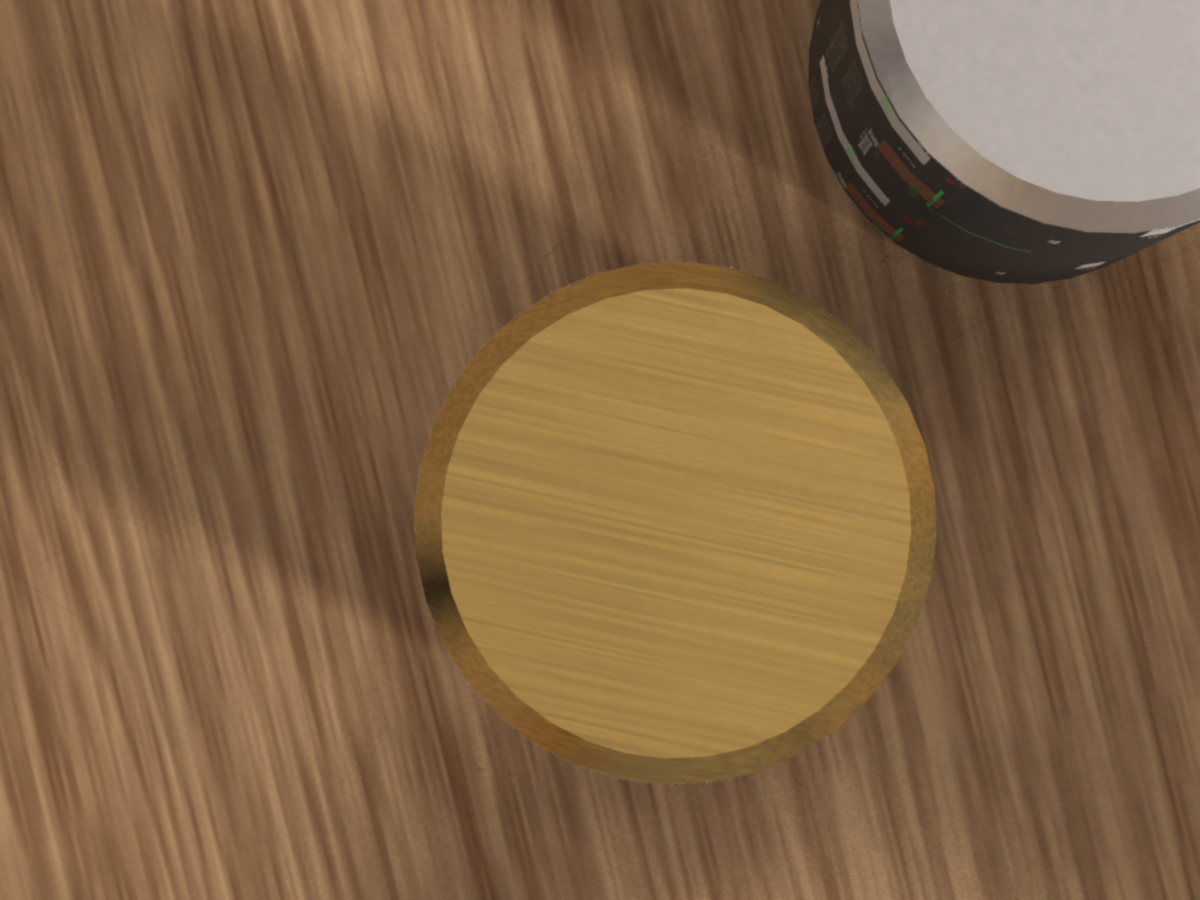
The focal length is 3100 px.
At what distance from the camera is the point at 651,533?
0.435 metres

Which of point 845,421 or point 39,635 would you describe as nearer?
point 845,421

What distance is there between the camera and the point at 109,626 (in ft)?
1.786

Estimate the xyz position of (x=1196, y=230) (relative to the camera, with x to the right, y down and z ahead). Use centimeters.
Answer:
(10.5, -3.9, 54.6)

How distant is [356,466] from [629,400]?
120mm

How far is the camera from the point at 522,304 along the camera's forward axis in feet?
1.789

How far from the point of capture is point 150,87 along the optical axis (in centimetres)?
54.6

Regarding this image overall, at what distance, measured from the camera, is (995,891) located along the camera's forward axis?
1.783 feet

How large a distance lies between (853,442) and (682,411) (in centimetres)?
2.4

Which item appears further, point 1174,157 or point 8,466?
point 8,466

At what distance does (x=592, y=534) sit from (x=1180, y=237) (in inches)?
6.27

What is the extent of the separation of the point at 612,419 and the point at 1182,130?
90 mm

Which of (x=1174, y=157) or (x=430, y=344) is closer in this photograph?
(x=1174, y=157)

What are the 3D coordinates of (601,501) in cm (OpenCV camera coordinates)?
(0.0, 0.7, 43.5)

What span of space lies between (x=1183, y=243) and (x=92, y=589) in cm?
20.1

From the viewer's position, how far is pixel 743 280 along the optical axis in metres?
0.438

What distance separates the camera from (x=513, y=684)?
0.434m

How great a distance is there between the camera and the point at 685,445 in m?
0.435

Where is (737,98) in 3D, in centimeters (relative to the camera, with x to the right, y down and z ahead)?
(2.4, -6.2, 54.6)

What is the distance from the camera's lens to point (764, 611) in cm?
43.4

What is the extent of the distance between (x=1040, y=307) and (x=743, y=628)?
0.441 ft
